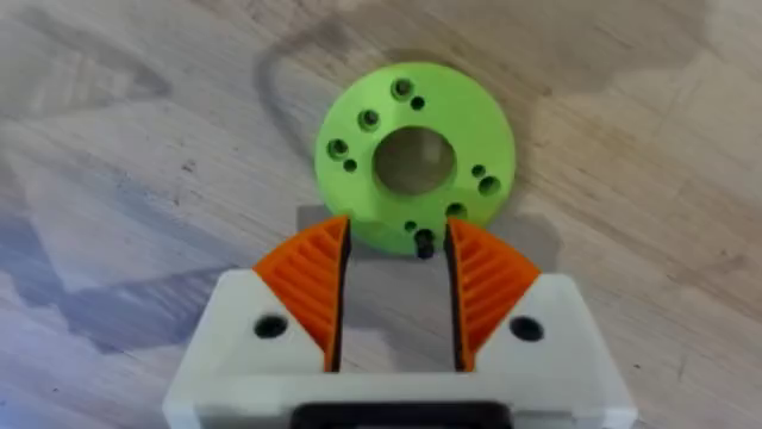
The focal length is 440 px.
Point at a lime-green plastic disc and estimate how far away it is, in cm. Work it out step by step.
Location: (413, 94)
Edge pixels: (324, 200), (502, 111)
Span in the image = √((502 − 324)² + (200 − 111)²) = 199 px
Real span ≈ 8.9 cm
Depth = focal length × real span / span in the image = 440 × 8.9 / 199 = 19.7 cm
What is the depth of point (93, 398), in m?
0.28
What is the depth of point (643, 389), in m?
0.25
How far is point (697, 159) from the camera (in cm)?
20.5
